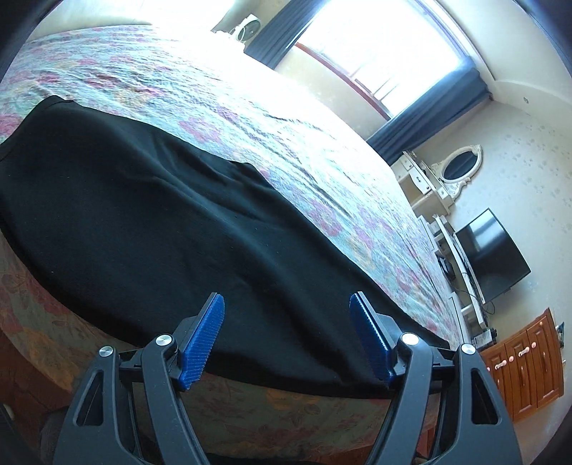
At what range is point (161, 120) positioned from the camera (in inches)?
9.88

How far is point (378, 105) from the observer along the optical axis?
2.42 m

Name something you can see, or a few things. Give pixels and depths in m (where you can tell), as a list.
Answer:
- floral bedspread [222,97]: 0.424 m
- oval mirror [454,168]
- wooden cabinet [529,361]
- TV [493,258]

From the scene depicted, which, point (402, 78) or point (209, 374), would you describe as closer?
point (209, 374)

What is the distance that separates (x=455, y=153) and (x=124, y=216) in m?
3.32

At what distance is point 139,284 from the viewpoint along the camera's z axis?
0.14 meters

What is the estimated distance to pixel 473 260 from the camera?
1360mm

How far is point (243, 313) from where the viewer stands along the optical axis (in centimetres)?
18.0

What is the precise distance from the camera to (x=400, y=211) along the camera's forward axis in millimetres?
866

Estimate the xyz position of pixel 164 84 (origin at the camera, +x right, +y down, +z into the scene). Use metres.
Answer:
(-0.249, -0.313, 0.310)

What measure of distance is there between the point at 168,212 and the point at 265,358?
6.13 inches

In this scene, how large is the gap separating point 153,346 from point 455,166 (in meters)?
3.23

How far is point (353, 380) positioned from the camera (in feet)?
0.66

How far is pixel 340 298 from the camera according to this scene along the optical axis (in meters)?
0.27

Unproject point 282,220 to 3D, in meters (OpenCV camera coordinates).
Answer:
(-0.005, -0.024, 0.283)

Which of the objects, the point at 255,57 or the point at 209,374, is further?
the point at 255,57

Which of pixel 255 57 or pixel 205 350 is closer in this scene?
pixel 205 350

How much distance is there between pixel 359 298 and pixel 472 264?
6.563ft
